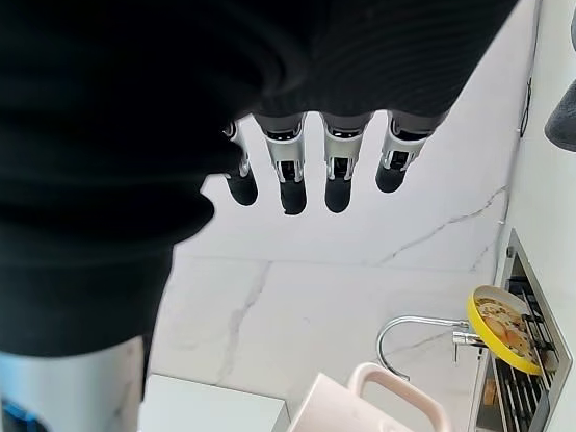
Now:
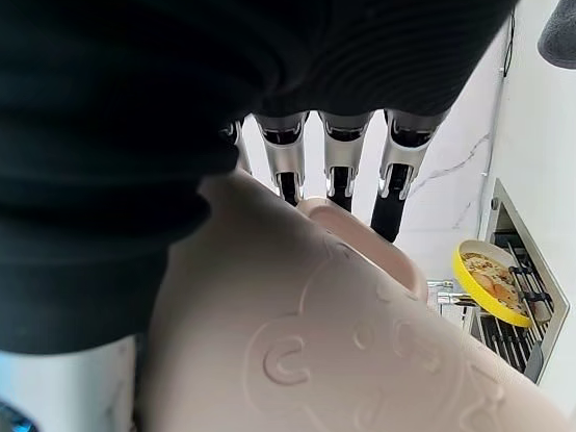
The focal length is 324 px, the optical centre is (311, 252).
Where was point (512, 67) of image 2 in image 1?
[527, 130]
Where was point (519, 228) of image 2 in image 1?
[531, 279]
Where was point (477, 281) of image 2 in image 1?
[490, 327]
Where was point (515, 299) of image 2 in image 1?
[526, 346]
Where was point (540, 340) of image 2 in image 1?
[547, 390]
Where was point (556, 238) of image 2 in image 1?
[563, 295]
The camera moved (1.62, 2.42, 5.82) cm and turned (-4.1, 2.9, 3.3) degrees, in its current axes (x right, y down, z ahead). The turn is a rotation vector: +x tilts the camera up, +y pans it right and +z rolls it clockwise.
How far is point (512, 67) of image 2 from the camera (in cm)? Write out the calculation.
Same point in image 1: (527, 130)
Lens distortion: small
Without the rotation = (527, 130) rotated by (4.1, -2.9, -3.3) degrees = (502, 95)
Parallax in y = 95 - 67 = 28 px
Pixels from centre = 95 - 252 = -157 px
Depth = (focal length * move down - pixels from centre * move ahead) / parallax = (324 * 2.42 - (-157) * 5.82) / 28 = (784.08 - (-913.74)) / 28 = 1697.82 / 28 = 60.6 cm
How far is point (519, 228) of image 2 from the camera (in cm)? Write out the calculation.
Same point in image 1: (531, 279)
Lens distortion: small
Without the rotation = (531, 279) rotated by (4.1, -2.9, -3.3) degrees = (508, 243)
Parallax in y = 243 - 228 = 15 px
Pixels from centre = 243 - 252 = -9 px
Depth = (focal length * move down - pixels from centre * move ahead) / parallax = (324 * 2.42 - (-9) * 5.82) / 15 = (784.08 - (-52.38)) / 15 = 836.46 / 15 = 55.8 cm
